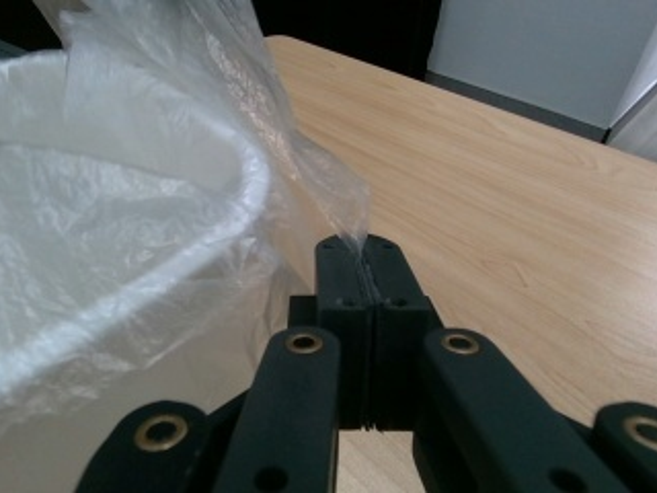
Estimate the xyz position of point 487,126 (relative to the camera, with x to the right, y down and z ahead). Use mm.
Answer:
(154, -117, 436)

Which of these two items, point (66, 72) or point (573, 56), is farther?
point (573, 56)

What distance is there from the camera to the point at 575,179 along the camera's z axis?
372 mm

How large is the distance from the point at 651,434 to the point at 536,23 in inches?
71.03

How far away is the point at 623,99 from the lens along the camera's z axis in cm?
150.2

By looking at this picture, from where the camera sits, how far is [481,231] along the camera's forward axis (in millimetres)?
322

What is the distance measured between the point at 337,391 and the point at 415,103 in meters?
0.455

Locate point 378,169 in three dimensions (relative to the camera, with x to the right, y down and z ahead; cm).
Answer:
(4.2, -6.5, 37.8)

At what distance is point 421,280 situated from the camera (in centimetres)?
28.6

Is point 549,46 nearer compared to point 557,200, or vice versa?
point 557,200

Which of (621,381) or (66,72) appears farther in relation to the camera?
(621,381)

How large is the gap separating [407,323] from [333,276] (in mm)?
19

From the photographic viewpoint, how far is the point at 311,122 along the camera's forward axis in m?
0.441

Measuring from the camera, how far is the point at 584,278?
29.0cm

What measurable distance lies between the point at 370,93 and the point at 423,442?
0.462 meters

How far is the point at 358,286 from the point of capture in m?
0.086

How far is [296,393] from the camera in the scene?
0.059 m
